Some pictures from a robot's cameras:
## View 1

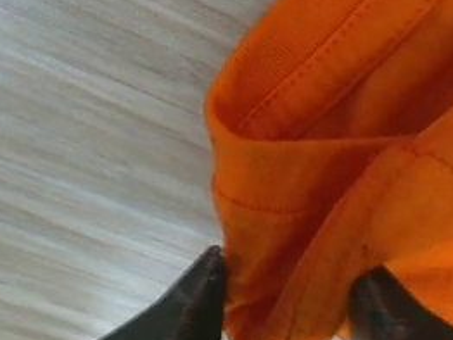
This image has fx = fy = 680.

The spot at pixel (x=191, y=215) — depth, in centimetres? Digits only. 16.1
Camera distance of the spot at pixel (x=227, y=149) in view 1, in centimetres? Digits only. 13.5
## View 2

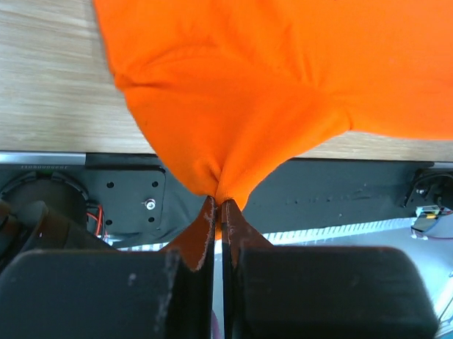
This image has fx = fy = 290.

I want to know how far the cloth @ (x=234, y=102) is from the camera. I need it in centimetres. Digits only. 24.6
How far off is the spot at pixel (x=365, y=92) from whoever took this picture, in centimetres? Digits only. 30.1
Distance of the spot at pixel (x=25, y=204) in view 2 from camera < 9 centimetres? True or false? false
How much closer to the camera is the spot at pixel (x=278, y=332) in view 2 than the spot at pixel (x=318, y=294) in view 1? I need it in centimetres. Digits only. 10.8
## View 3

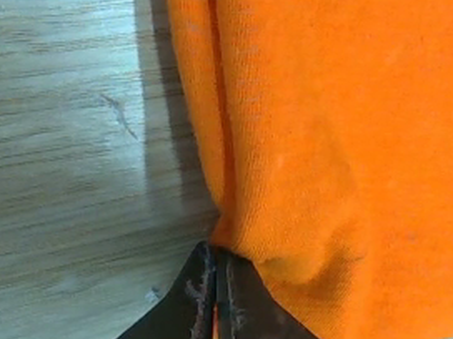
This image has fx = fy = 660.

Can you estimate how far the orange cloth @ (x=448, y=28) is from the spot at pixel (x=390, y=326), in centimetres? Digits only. 7.8
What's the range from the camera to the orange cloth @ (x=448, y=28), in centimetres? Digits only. 15.9
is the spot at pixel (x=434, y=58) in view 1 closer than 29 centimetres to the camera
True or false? true
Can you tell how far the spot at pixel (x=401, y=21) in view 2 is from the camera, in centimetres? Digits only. 29.0
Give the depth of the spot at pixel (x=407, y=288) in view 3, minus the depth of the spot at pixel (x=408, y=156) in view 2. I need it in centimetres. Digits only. -26.4
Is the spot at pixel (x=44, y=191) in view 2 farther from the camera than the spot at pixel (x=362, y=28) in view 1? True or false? true
